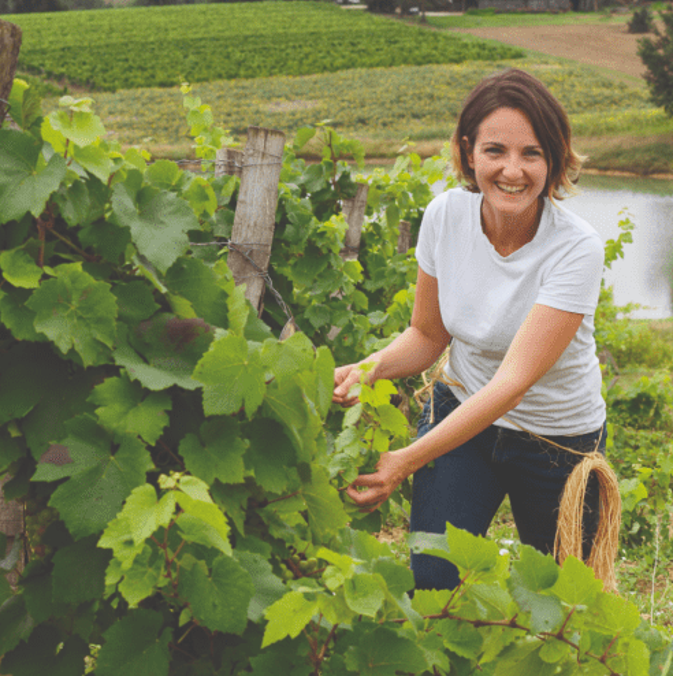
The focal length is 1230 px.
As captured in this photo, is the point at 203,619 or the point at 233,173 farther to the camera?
the point at 233,173

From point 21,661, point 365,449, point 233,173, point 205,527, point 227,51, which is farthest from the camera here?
point 227,51

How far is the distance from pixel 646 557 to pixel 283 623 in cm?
396

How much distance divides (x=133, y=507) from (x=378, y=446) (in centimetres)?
102

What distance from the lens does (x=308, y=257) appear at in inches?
222

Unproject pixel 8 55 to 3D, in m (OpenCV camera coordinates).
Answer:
(-0.51, -0.44, 1.95)

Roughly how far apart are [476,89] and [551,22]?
75102mm

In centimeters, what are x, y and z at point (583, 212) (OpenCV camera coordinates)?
(598, -304, 2923)

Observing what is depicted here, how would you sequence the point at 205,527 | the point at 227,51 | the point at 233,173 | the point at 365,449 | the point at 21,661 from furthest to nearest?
1. the point at 227,51
2. the point at 233,173
3. the point at 365,449
4. the point at 21,661
5. the point at 205,527

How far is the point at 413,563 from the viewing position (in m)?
3.04

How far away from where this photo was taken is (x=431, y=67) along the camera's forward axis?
193 feet

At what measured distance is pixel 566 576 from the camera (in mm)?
1886

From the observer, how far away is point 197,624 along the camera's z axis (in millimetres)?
1984

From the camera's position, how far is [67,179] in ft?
6.37

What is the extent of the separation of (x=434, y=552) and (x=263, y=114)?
45918 mm

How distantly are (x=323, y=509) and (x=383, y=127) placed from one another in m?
42.4

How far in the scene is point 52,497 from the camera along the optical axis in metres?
1.83

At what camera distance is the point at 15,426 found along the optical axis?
1959mm

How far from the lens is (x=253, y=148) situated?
4302 millimetres

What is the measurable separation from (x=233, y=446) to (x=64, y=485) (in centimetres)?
25

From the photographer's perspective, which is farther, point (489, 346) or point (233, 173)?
point (233, 173)

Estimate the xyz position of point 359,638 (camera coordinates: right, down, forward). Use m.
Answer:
(0.04, 0.46, 1.90)
